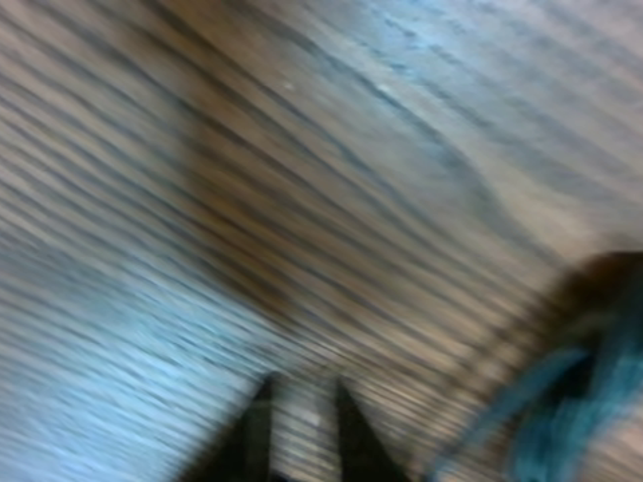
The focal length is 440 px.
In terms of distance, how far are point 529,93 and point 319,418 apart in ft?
0.317

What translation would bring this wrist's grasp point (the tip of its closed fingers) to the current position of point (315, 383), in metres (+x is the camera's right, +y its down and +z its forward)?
(0.002, 0.004, 0.021)

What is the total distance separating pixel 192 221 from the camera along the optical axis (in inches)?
3.79

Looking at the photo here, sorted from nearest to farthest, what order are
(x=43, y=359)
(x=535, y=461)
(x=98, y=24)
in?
(x=98, y=24) < (x=43, y=359) < (x=535, y=461)

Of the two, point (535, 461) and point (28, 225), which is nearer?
point (28, 225)

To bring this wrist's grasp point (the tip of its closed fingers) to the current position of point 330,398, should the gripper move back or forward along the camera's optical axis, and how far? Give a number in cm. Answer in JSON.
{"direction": "forward", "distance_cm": 2.3}

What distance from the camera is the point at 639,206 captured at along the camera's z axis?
0.110 m

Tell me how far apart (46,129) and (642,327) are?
146 mm

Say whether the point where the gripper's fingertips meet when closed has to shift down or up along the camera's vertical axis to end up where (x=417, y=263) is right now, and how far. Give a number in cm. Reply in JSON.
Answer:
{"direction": "up", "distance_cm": 2.8}

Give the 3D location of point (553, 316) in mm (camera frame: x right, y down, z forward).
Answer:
(62, 20, 118)

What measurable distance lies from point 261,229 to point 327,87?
3.4 cm

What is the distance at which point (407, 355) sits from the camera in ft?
0.382

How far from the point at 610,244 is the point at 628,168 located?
20 mm

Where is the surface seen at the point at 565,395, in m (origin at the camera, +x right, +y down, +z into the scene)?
(0.067, 0.042, 0.120)

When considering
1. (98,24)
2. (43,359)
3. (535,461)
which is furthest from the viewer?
(535,461)

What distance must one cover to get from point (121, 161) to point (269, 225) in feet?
0.112

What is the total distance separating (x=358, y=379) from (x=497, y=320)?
0.040 meters

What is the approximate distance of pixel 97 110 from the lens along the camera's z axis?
86 mm

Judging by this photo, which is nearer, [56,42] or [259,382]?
[56,42]

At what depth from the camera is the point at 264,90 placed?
0.089 meters

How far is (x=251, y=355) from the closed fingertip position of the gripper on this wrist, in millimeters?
21

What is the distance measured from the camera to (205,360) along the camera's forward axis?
109mm

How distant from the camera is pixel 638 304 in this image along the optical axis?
0.368 ft

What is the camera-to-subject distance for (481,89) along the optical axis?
95mm

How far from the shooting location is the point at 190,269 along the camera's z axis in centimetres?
10.0

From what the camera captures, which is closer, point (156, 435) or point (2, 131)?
point (2, 131)

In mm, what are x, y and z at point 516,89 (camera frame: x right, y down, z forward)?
(42, -33, 95)
